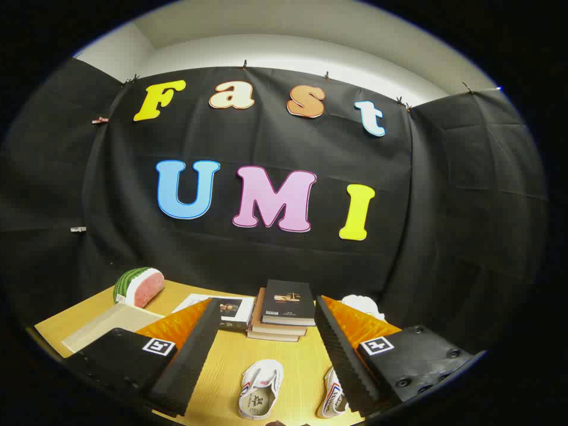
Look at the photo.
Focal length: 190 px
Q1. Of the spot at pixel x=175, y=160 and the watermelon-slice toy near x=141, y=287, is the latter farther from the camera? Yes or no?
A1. no

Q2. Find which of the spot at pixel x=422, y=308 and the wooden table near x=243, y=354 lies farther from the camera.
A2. spot at pixel x=422, y=308

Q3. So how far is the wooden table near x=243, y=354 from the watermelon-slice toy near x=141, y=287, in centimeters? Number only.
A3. 44.0

